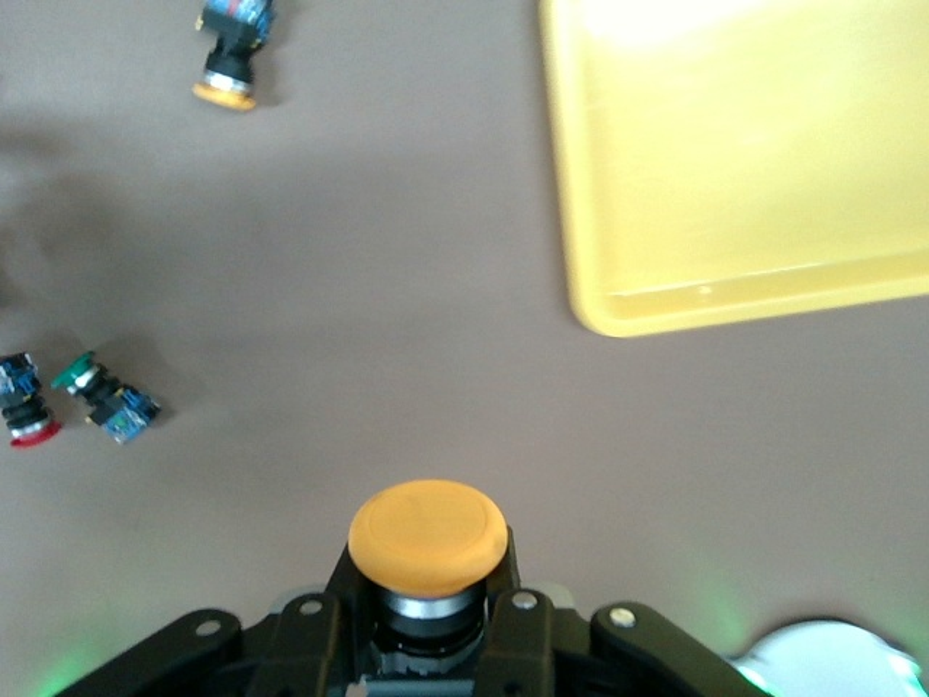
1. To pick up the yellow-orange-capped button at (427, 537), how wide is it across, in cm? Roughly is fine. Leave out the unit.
4
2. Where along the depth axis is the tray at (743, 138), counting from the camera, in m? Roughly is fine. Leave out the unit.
0.39
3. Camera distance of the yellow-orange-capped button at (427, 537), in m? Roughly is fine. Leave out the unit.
0.13
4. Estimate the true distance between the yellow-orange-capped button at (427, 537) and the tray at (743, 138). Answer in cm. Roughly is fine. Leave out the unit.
38
